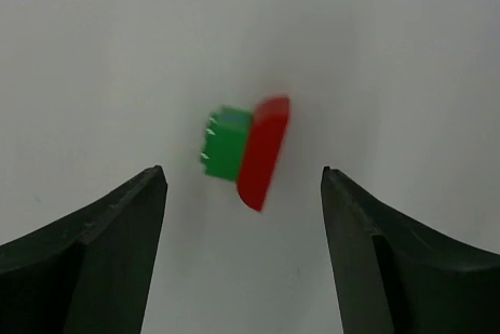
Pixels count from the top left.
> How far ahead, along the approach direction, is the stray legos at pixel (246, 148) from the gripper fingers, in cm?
I'd say 6.2 cm.
